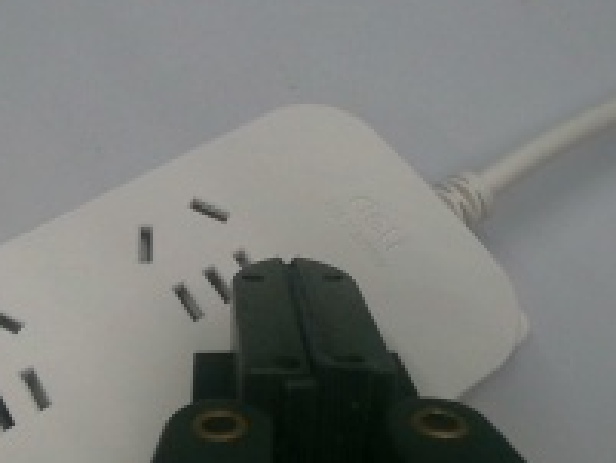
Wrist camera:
Which is at a greater distance from the camera, point (x=90, y=72) or point (x=212, y=225)?
Options: point (x=90, y=72) | point (x=212, y=225)

point (x=90, y=72)

Which is at a greater distance from the camera, point (x=537, y=256) or point (x=448, y=78)?
Options: point (x=537, y=256) | point (x=448, y=78)

point (x=448, y=78)

Which is at a greater distance from the camera, point (x=194, y=231) or point (x=7, y=390)?
Options: point (x=7, y=390) | point (x=194, y=231)

point (x=194, y=231)

What distance is point (x=406, y=105) from the camera at?
Options: 0.188 m | 0.103 m

0.188 m

